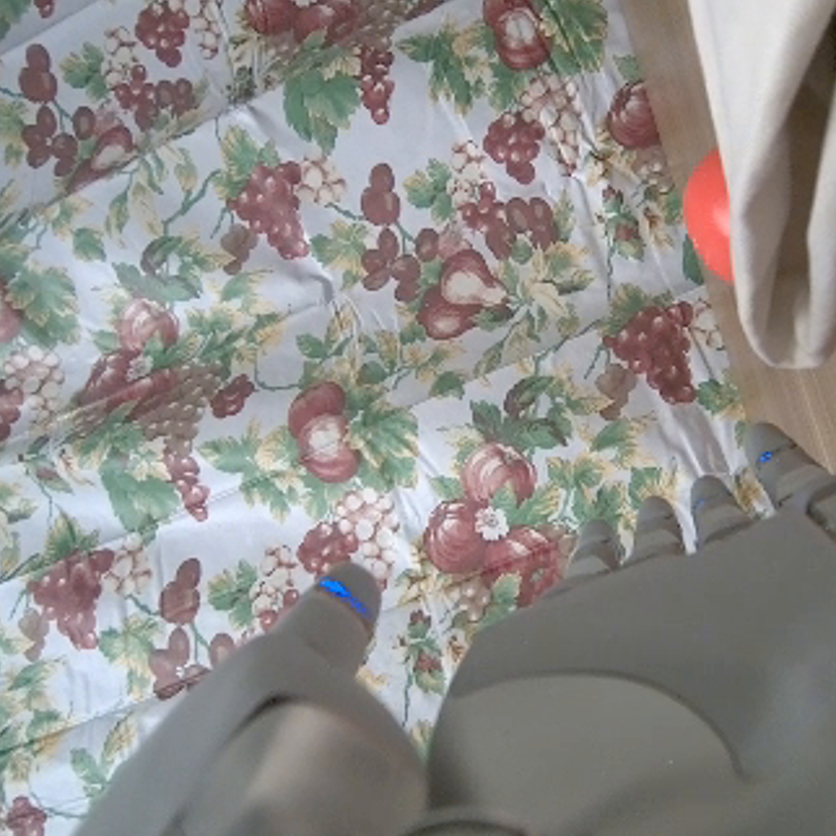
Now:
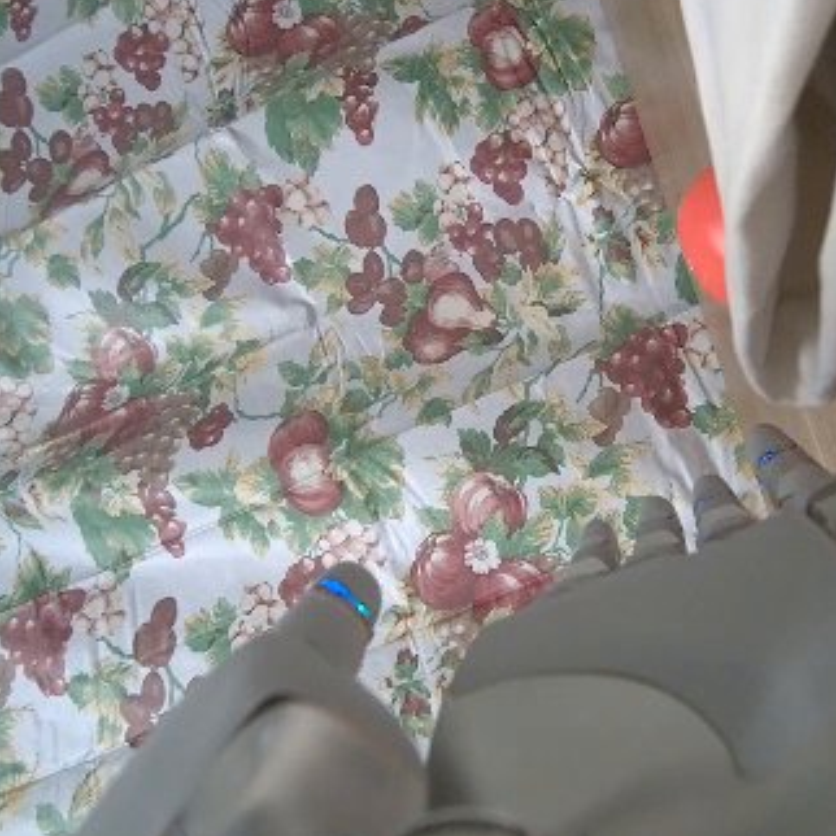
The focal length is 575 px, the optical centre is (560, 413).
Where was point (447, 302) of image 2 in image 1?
[460, 279]
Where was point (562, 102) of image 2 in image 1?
[573, 83]
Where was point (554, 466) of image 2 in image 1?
[561, 438]
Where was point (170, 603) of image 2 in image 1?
[193, 564]
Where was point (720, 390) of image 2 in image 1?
[723, 367]
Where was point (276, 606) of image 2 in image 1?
[295, 568]
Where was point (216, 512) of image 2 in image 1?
[238, 478]
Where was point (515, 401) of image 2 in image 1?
[525, 375]
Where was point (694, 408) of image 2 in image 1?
[698, 385]
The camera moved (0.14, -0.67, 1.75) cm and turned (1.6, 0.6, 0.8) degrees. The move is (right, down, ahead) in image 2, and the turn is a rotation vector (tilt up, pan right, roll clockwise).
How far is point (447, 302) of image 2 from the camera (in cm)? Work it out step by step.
Same point in image 1: (460, 279)
Lens distortion: small, but non-square pixels can throw off triangulation
Estimated depth ≈ 55.4 cm
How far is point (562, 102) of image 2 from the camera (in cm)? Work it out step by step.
Same point in image 1: (573, 83)
Lens distortion: small, but non-square pixels can throw off triangulation
Estimated depth ≈ 54.9 cm
